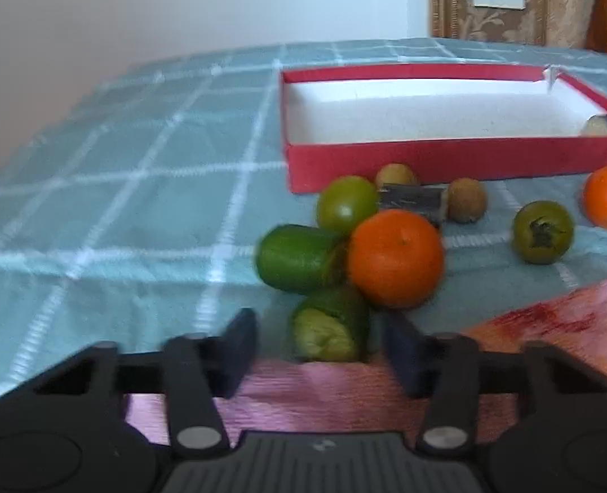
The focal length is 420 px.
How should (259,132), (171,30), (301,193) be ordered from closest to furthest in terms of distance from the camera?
(301,193) < (259,132) < (171,30)

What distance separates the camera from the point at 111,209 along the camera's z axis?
279mm

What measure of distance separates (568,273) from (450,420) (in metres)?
0.17

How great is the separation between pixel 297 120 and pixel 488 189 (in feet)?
0.61

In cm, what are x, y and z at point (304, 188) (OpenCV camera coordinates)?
(0.0, -3.7, 26.5)

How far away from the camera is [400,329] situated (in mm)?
117

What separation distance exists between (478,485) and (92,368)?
82mm

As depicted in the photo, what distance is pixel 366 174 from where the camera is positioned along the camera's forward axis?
0.26m

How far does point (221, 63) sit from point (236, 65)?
0.03m

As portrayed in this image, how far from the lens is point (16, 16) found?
67.0 centimetres

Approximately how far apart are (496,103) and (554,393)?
0.39m

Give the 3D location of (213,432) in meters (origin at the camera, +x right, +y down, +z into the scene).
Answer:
(-0.015, 0.032, 0.066)

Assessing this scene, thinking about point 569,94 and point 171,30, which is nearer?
point 569,94

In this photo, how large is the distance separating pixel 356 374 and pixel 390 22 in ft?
3.30

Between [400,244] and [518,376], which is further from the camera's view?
[400,244]

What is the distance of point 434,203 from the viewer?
7.91 inches

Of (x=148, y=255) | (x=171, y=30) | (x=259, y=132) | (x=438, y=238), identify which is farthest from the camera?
(x=171, y=30)

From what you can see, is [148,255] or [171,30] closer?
[148,255]

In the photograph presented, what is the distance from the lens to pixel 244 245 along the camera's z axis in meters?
0.23

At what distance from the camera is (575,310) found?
0.15 m

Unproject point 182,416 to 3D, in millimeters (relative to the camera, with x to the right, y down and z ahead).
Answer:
(-22, 31, 70)

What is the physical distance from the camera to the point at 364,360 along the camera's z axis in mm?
158

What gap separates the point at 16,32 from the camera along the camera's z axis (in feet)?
2.27
